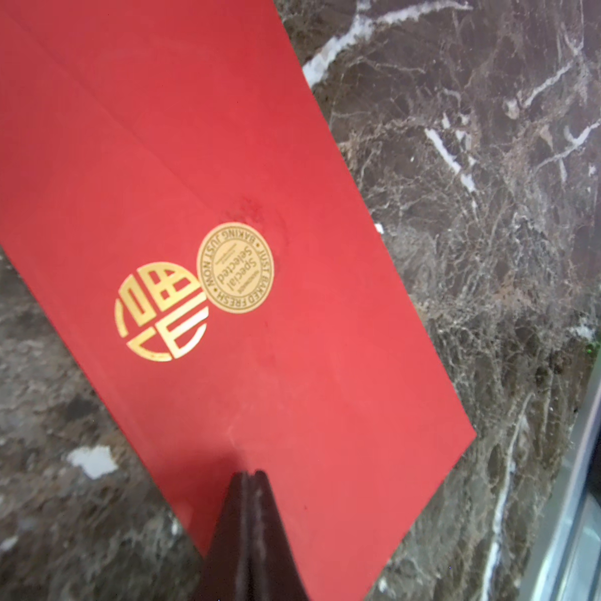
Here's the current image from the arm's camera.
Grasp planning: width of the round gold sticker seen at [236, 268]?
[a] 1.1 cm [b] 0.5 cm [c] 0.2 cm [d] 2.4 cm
[d] 2.4 cm
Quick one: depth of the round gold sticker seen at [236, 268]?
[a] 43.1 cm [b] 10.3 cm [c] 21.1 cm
[b] 10.3 cm
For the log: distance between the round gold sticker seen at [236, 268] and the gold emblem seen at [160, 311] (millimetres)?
26 mm
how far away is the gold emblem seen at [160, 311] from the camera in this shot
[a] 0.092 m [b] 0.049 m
[a] 0.092 m
